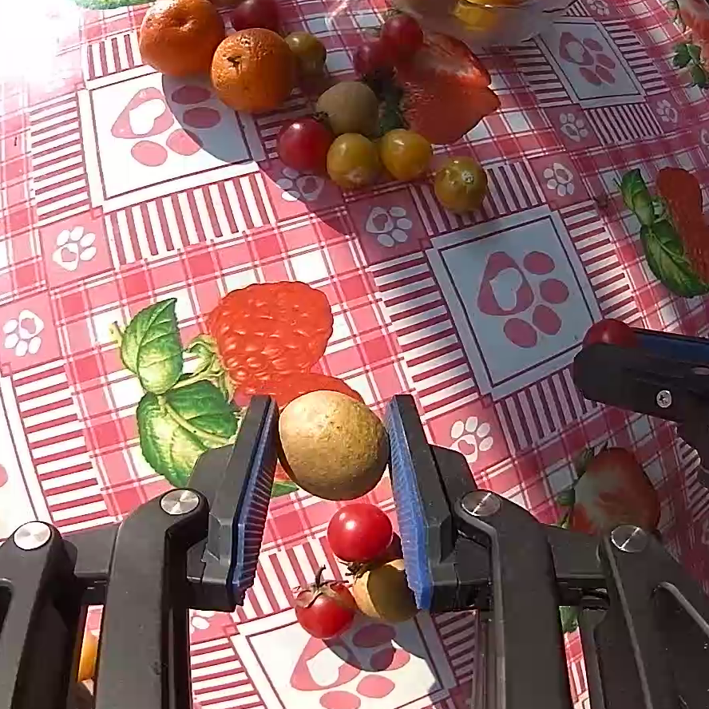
The distance from the camera to the red cherry tomato at [303, 142] is 18.5 cm.
The depth of the tan round fruit at [334, 445] is 10.6 cm.
The width of the red cherry tomato at [303, 142] is 2.0 cm.
